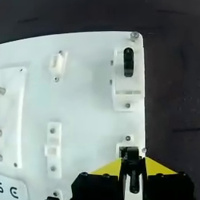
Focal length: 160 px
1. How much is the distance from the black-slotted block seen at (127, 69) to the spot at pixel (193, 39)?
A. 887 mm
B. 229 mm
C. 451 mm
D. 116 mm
D.
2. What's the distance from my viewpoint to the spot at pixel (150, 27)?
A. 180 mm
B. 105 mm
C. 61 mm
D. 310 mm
A.
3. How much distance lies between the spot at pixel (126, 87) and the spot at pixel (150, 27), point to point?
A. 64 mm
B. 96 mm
B.
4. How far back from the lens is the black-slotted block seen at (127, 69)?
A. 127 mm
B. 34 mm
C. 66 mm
A.
